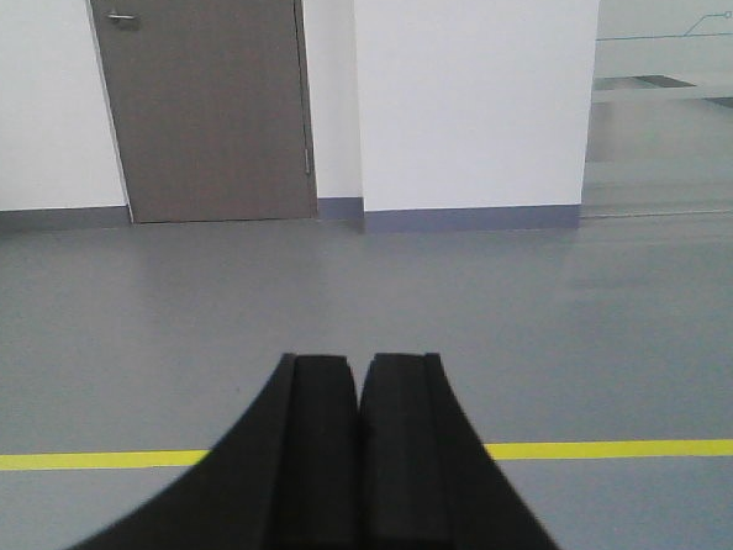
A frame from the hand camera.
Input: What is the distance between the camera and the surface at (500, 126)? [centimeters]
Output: Around 250.9 centimeters.
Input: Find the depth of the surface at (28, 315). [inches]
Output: Around 85.0 inches.
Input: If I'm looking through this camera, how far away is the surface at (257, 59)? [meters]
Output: Around 2.639 meters.
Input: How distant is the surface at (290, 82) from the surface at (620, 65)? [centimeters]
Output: Around 139.7 centimeters.
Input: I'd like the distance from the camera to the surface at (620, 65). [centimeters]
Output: Around 250.0 centimeters.
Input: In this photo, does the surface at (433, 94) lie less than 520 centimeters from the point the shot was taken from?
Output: Yep.
